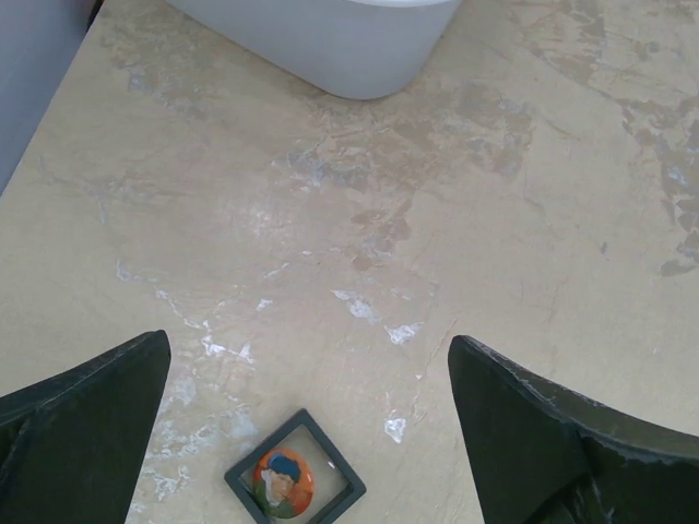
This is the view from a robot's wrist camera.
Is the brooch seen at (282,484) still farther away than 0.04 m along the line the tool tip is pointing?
no

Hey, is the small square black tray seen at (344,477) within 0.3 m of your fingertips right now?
yes

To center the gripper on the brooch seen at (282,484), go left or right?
left

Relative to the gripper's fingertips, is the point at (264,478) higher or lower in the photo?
lower

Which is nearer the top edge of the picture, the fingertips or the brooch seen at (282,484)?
the fingertips

